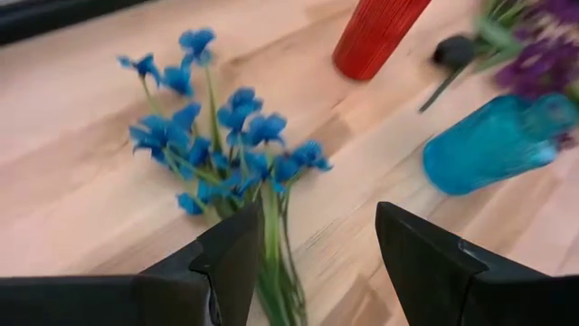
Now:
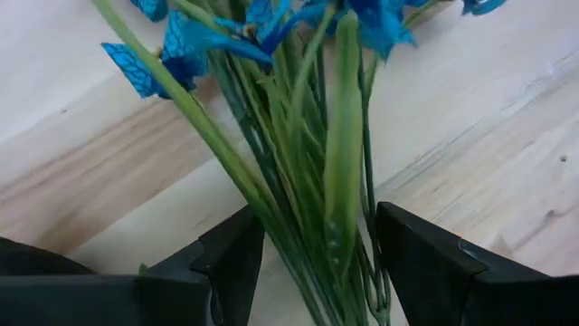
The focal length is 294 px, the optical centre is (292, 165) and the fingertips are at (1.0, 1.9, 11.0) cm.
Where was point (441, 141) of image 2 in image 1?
[323, 227]
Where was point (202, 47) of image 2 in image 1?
[213, 193]
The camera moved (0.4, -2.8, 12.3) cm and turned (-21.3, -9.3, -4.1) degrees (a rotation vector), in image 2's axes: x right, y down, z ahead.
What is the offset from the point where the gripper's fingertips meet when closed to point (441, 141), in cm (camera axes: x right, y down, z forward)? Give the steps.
Same point in image 1: (323, 227)
Lens distortion: small
Without the rotation = (323, 227) rotated by (21.3, 9.3, 4.1) degrees = (372, 120)
Shift in x = 372 − 441 = -69 px
Pixels from centre = 372 − 292 = 80 px
Depth = (focal length × move right − pixels from centre × move ahead) / shift = (294 × 0.4 − 80 × 12.3) / (-69) = (117.6 − 984) / (-69) = -866.4 / (-69) = 12.6 cm
Right of the camera = (x − centre x) × depth / focal length = (441 − 292) × 12.6 / 294 = 6.4 cm
Down from the camera = (y − centre y) × depth / focal length = (141 − 165) × 12.6 / 294 = -1.0 cm
Offset = (right, down, depth) − fingertips = (6.4, -1.0, 12.6) − (1.0, 1.9, 11.0) = (5.4, -2.9, 1.6) cm
Between the fingers? no
